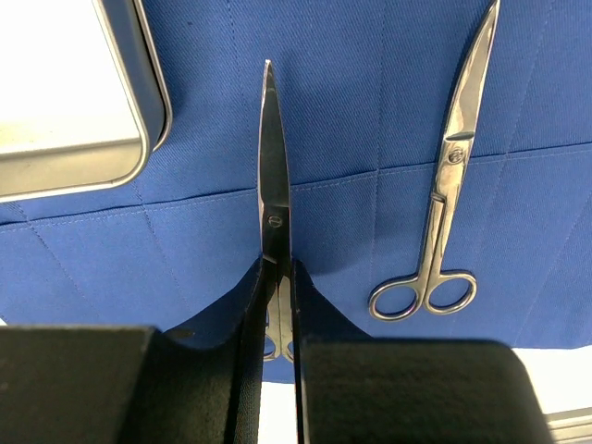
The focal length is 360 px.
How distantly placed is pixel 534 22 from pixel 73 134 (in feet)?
0.46

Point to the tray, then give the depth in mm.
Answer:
[139,111], 79 mm

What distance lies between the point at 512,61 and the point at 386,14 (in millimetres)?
44

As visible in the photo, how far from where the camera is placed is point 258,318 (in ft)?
0.28

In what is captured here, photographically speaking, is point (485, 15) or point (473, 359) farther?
point (485, 15)

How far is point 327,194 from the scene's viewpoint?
0.13 m

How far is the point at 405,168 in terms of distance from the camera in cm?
12.8

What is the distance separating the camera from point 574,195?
5.64 inches

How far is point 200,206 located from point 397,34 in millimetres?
83

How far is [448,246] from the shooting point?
0.15 m

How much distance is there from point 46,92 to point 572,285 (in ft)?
0.76

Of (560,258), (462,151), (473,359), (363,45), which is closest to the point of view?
(473,359)

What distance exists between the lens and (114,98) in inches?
4.08

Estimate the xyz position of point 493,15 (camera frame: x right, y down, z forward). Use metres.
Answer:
(0.055, -0.058, 0.099)

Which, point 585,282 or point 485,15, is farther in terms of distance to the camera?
point 585,282

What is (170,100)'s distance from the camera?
9.7cm

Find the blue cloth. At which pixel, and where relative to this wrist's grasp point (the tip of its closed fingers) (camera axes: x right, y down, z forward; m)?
(370,92), offset (0.029, -0.058, -0.039)

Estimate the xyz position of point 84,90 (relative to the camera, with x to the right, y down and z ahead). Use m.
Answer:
(-0.060, -0.038, 0.102)

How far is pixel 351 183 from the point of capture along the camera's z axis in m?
0.13
